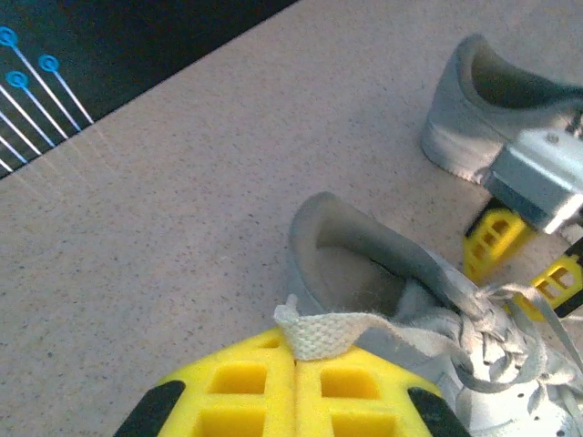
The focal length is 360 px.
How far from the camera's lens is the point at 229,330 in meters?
0.30

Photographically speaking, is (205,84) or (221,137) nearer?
(221,137)

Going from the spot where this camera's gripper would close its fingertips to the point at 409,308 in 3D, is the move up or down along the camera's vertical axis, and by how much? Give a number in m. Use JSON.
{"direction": "down", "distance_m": 0.021}

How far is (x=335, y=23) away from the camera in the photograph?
0.54 metres

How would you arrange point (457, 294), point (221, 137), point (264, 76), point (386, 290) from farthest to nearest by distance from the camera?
point (264, 76), point (221, 137), point (386, 290), point (457, 294)

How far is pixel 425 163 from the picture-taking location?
0.38 meters

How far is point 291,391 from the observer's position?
0.204ft

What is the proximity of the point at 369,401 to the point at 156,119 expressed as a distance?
1.526 ft

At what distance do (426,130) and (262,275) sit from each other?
0.22 meters

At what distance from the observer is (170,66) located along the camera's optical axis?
0.50m

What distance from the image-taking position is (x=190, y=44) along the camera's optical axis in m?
0.51

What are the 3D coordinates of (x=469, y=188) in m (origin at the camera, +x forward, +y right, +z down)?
(0.351, 0.177, -0.029)

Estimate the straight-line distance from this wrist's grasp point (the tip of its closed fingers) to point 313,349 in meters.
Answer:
0.02

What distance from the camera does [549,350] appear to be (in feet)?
0.61

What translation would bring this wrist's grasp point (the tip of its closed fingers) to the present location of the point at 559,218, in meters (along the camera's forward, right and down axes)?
(0.059, 0.115, -0.034)

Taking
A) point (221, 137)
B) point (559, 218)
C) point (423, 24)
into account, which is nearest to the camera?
point (559, 218)

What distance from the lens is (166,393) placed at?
0.06 m

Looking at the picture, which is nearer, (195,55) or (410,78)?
(410,78)

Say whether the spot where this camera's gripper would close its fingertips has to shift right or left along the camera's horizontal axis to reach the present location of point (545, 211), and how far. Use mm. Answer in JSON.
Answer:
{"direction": "right", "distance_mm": 112}

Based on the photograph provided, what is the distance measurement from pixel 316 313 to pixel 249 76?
38.0 cm

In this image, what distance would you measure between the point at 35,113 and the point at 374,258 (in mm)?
428

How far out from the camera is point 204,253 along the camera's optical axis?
33.9cm

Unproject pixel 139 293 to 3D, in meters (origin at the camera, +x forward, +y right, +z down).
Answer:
(0.322, -0.138, 0.069)

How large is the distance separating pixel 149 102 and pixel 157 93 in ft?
0.06

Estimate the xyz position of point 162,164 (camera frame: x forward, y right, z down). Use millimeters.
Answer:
(410, -149, -62)

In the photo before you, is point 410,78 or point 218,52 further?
point 218,52

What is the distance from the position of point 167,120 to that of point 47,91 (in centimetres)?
13.6
